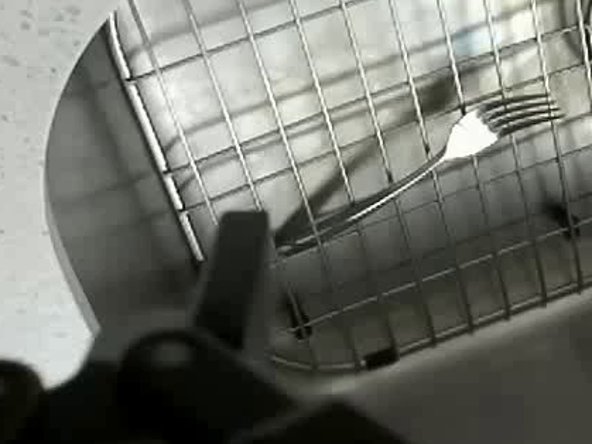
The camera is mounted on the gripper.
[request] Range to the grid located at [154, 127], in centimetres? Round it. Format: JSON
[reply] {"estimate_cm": 49}
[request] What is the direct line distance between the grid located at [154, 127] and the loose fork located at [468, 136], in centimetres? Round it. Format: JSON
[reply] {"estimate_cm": 16}
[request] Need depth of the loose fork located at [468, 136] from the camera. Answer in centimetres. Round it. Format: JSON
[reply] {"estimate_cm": 53}
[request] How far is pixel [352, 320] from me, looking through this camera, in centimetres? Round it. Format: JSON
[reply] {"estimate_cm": 57}
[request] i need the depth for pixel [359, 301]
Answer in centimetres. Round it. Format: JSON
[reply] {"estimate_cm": 57}
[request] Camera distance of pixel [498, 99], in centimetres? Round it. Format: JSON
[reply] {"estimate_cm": 53}
